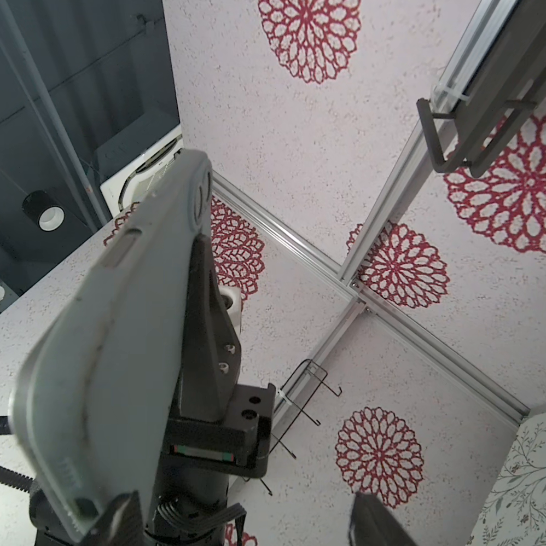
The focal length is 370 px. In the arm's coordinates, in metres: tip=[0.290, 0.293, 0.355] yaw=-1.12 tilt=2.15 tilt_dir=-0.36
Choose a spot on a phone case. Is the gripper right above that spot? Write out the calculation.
Phone case: pixel (112, 337)
Spot straight below the gripper: (243, 515)
Offset right in the image ≈ 0.005 m (measured parallel to the ground, though from here the point appears left of the landing spot)
Offset up in the image ≈ -0.028 m (measured parallel to the ground, though from here the point appears above the landing spot)
Image right, in the arm's axes = (cos(yaw), sin(yaw)) = (cos(-1.12), sin(-1.12)) = (0.436, -0.900)
Image up, in the arm's axes = (-sin(yaw), cos(yaw)) = (0.900, 0.436)
Move = offset right · image right + offset up · image up = 0.005 · (0.436, -0.900) + (-0.028) · (0.900, 0.436) = (-0.023, -0.017) m
New position = tip + move = (0.290, 0.293) + (-0.023, -0.017) = (0.267, 0.276) m
Length of the move = √((-0.023)² + (-0.017)²) = 0.029 m
Lined up (within 0.02 m)? 0.029 ≥ 0.02, so no
